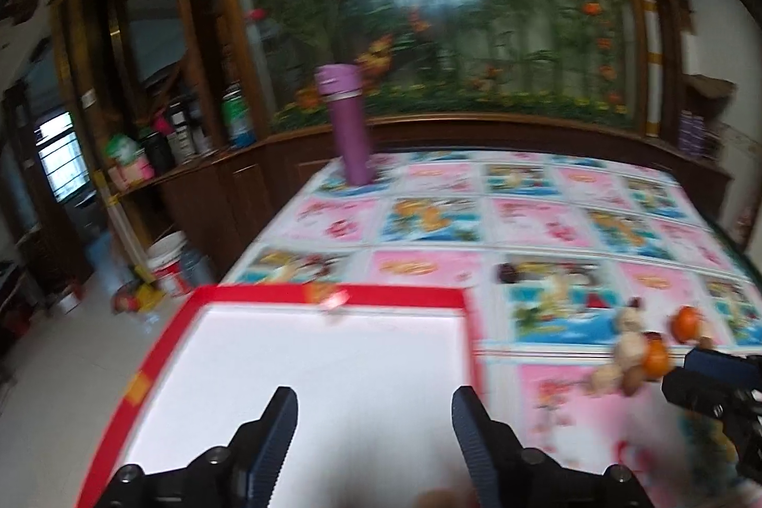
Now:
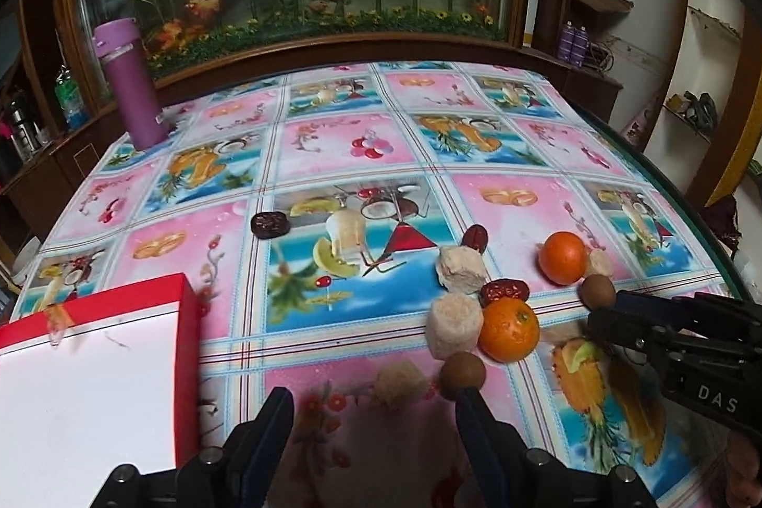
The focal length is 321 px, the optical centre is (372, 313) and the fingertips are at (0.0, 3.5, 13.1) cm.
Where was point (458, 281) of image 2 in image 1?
[632, 327]
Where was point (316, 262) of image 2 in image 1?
[542, 305]
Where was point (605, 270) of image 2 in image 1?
[710, 336]
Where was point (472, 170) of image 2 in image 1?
[629, 260]
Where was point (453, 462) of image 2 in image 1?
[627, 433]
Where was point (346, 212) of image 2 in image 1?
[557, 277]
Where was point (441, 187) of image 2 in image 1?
[612, 269]
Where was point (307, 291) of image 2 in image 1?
[537, 322]
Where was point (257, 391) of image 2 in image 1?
[515, 375]
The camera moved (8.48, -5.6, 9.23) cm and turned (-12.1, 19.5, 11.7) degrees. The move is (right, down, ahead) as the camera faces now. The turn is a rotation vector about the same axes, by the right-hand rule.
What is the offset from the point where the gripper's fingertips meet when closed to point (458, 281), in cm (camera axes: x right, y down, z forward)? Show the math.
Match in image 1: (632, 327)
Lens distortion: too large to triangulate
Estimated depth ~ 17.0 cm
Right of the camera ~ 4.7 cm
Down from the camera ~ -1.8 cm
Offset = (right, down, depth) - fingertips = (4.7, -1.8, 17.0) - (0.0, 3.5, 13.1) = (4.7, -5.3, 3.9) cm
Would the fingertips close on that exact spot? no
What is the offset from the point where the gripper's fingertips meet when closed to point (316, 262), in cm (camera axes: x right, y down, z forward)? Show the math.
Match in image 1: (542, 305)
Lens distortion: too large to triangulate
Estimated depth ~ 19.7 cm
Right of the camera = (x - centre x) * depth / focal length = (316 - 372) * 19.7 / 321 = -3.4 cm
Down from the camera = (y - centre y) * depth / focal length = (262 - 313) * 19.7 / 321 = -3.1 cm
Offset = (right, down, depth) - fingertips = (-3.4, -3.1, 19.7) - (0.0, 3.5, 13.1) = (-3.4, -6.6, 6.6) cm
Would the fingertips close on that exact spot? no
